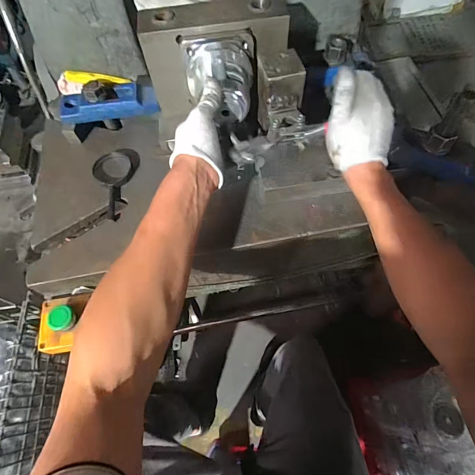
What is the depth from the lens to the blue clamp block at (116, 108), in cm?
51.7
